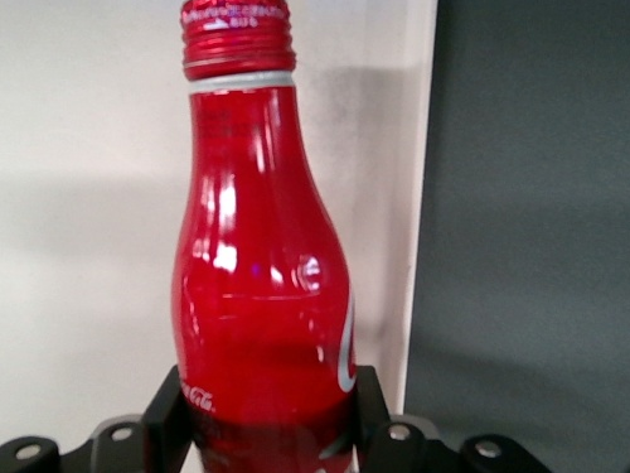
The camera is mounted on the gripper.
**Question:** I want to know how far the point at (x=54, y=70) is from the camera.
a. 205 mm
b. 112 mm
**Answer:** a. 205 mm

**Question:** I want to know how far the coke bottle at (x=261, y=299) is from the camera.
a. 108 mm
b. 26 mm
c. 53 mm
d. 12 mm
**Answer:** a. 108 mm

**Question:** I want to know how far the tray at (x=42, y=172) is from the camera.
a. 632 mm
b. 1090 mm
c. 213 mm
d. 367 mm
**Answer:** c. 213 mm

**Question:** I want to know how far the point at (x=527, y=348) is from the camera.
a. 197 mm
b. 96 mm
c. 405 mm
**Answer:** a. 197 mm

